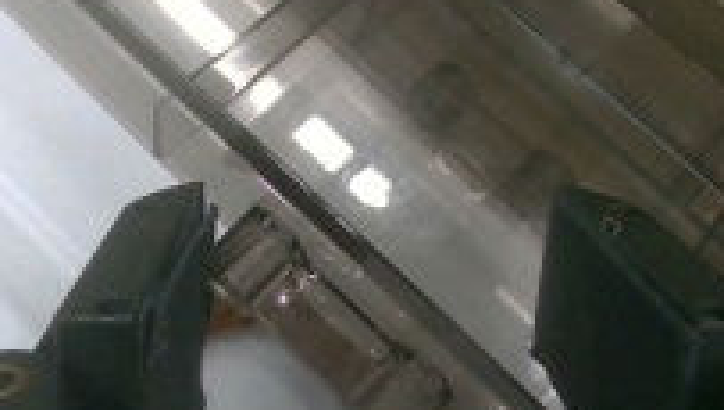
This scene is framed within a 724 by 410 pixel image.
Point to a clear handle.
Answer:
(329, 326)

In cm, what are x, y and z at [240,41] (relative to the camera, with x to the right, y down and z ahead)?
(-2.6, -3.5, 16.2)

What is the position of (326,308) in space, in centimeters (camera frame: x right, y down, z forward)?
(-0.4, 1.1, 8.5)

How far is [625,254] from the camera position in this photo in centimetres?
8.4

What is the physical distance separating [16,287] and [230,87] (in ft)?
0.185

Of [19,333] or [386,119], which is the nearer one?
[19,333]

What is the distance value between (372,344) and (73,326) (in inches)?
1.30

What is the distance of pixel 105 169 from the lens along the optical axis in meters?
0.149

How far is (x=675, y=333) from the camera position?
7.4 centimetres

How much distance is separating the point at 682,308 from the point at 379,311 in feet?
0.098

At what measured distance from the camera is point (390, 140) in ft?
0.530

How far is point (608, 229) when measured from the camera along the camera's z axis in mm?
89

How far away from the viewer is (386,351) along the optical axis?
0.280ft

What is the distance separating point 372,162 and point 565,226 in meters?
0.069

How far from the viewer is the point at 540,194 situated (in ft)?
0.530

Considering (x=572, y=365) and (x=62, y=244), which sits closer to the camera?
(x=572, y=365)

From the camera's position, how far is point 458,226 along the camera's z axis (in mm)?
157

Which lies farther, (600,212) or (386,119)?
(386,119)
